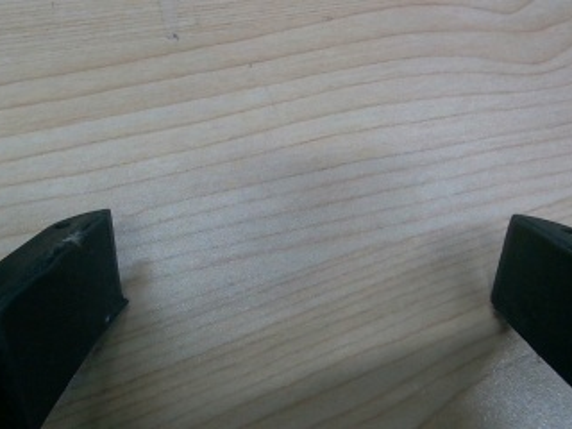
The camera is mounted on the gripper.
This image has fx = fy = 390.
distance from camera to the spot at column 306, row 381 (inches)?
~3.4 inches

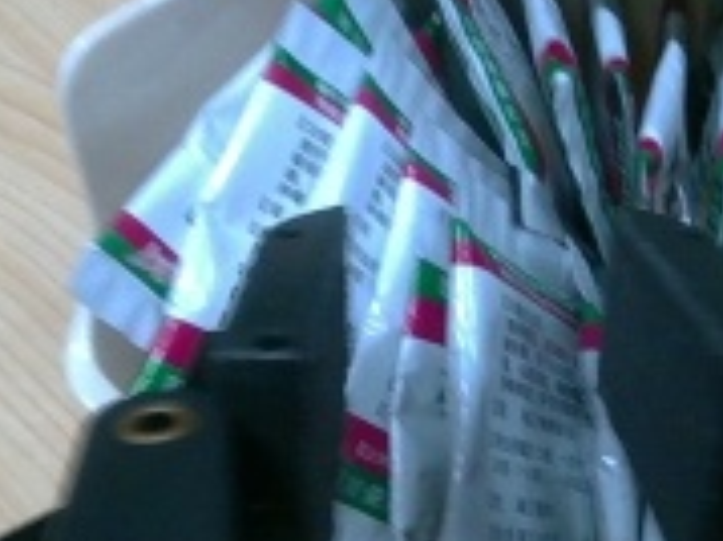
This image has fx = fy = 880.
distance from camera to the spot at column 474, row 341 (inches)?
~4.8 inches

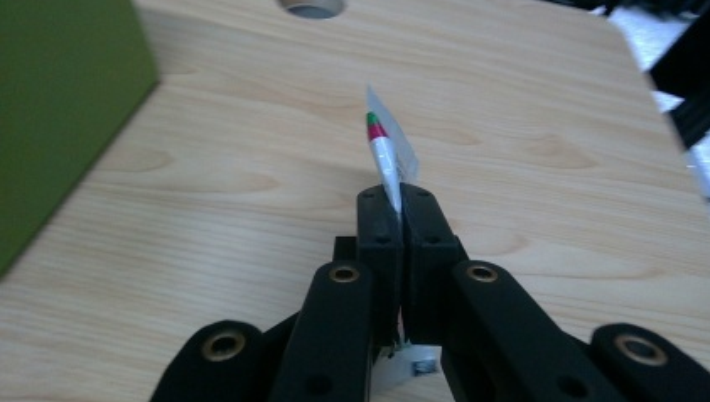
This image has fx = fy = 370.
distance from camera to the spot at column 580, row 201 (inches)?
~7.5 inches

